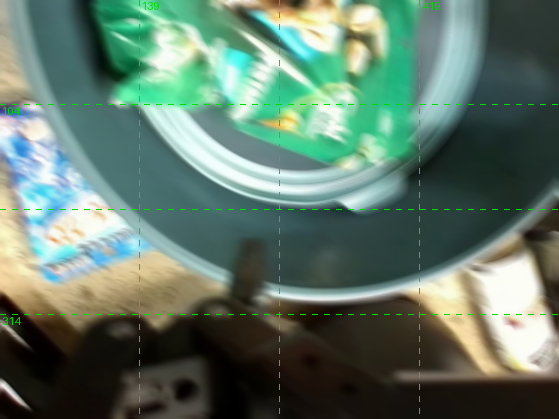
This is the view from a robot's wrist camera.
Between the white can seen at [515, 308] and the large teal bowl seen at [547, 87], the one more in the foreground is the large teal bowl.
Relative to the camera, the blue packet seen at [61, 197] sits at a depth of 13.8 in.
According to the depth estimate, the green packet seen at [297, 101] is 10.6 in from the camera.
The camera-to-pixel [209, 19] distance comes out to 9.4 in.
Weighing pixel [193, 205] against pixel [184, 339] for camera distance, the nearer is pixel [184, 339].
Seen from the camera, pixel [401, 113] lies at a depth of 12.9 in.
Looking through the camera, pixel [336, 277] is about 11.7 in away.
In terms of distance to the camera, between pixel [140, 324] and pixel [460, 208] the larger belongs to pixel [460, 208].
